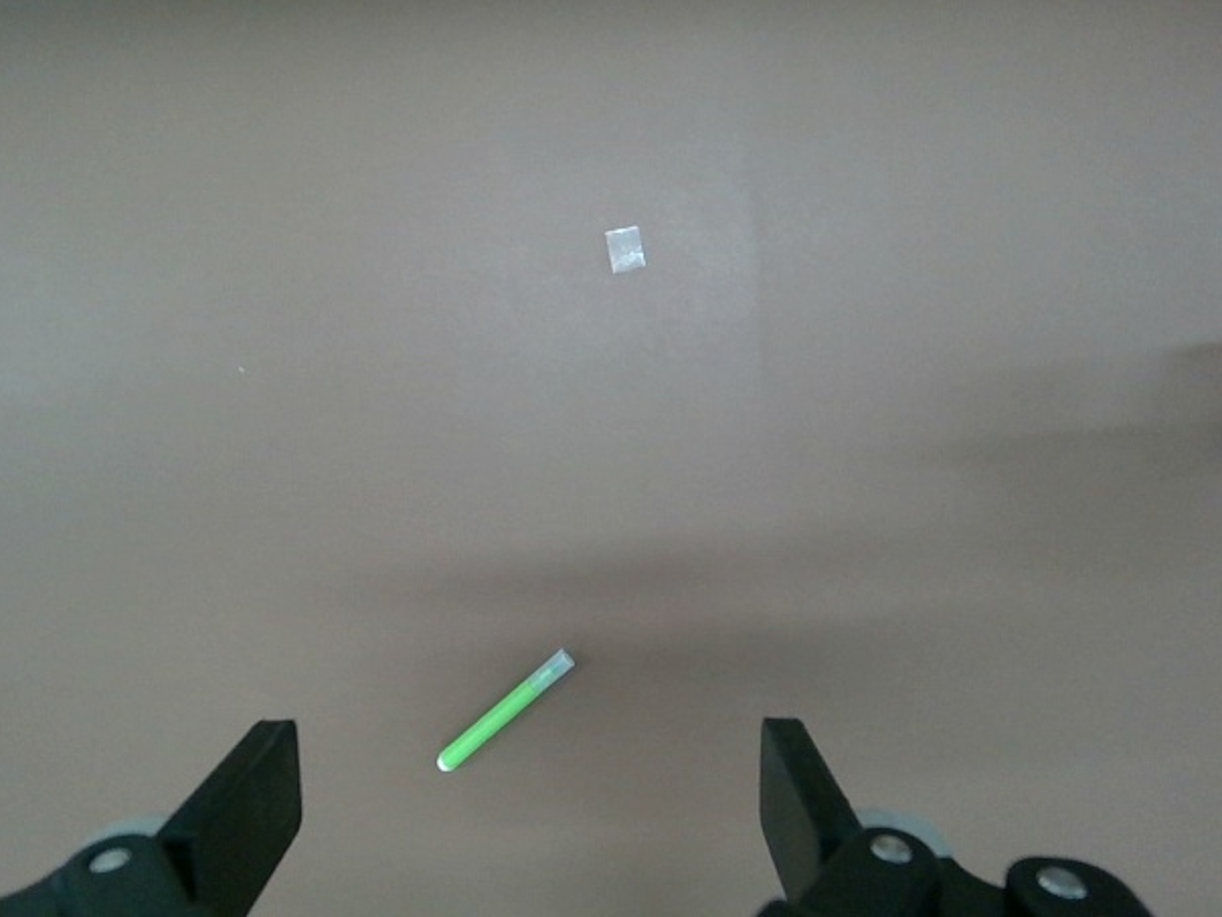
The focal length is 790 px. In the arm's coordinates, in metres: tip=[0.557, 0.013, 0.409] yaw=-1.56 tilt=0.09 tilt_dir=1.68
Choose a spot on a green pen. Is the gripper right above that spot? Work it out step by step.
Green pen: at (527, 693)
Going straight down, the gripper lands at: (620, 468)
Offset right in the image ≈ -0.072 m
Offset up in the image ≈ -0.168 m
Image right, in the arm's axes = (cos(yaw), sin(yaw)) = (cos(-1.56), sin(-1.56)) = (0.011, -1.000)
Image up, in the arm's axes = (-sin(yaw), cos(yaw)) = (1.000, 0.011)
Move = offset right * image right + offset up * image up = -0.072 * (0.011, -1.000) + (-0.168) * (1.000, 0.011) = (-0.169, 0.070) m
New position = tip + move = (0.557, 0.013) + (-0.169, 0.070) = (0.388, 0.083) m
Distance to move = sqrt((-0.169)^2 + 0.070^2) = 0.183 m
Lined up (within 0.02 m)? 0.183 >= 0.02, so no
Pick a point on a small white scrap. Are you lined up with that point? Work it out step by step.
Small white scrap: at (622, 239)
Going straight down, the gripper lands at: (620, 468)
Offset right in the image ≈ 0.004 m
Offset up in the image ≈ 0.165 m
Image right, in the arm's axes = (cos(yaw), sin(yaw)) = (cos(-1.56), sin(-1.56)) = (0.011, -1.000)
Image up, in the arm's axes = (-sin(yaw), cos(yaw)) = (1.000, 0.011)
Move = offset right * image right + offset up * image up = 0.004 * (0.011, -1.000) + 0.165 * (1.000, 0.011) = (0.165, -0.002) m
New position = tip + move = (0.557, 0.013) + (0.165, -0.002) = (0.722, 0.011) m
Distance to move = sqrt(0.165^2 + (-0.002)^2) = 0.165 m
Lined up (within 0.02 m)? 0.165 >= 0.02, so no
